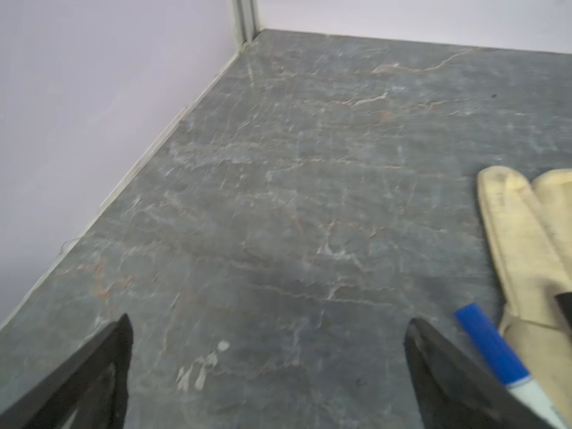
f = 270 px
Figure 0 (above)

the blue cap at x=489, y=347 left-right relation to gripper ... Right.
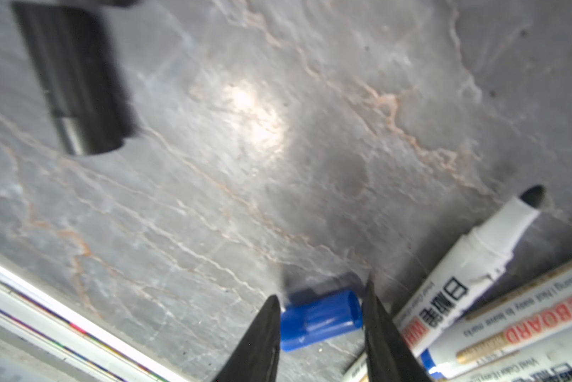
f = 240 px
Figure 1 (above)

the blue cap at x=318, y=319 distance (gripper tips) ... 0.4 cm.
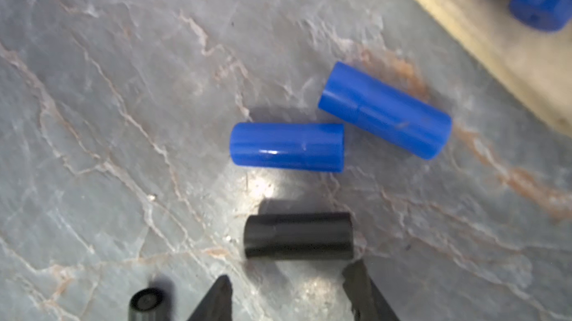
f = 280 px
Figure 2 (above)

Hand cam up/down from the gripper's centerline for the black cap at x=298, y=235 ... Up.
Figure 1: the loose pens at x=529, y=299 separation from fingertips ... 7.2 cm.
